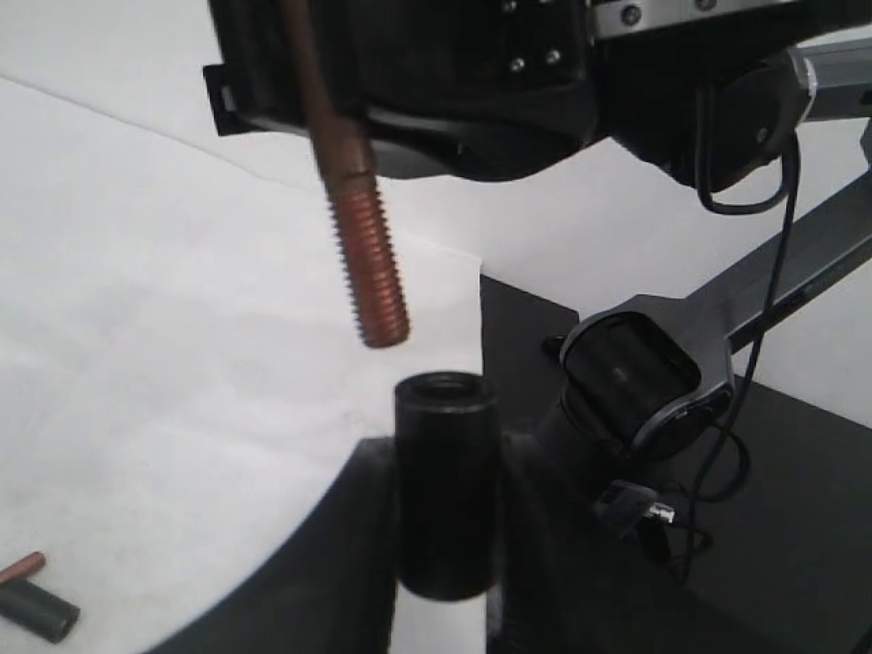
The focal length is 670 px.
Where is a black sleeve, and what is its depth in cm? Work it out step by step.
Location: (446, 483)
Opposite edges: (446, 371), (446, 601)
Size in the image = 601 - 371 = 230 px
Actual size: about 3.5 cm
Distance from the camera = focal length * actual size / size in the image = 670 * 3.5 / 230 = 10.2 cm
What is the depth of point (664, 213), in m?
0.694
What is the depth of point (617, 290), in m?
0.749
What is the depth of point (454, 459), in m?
0.101
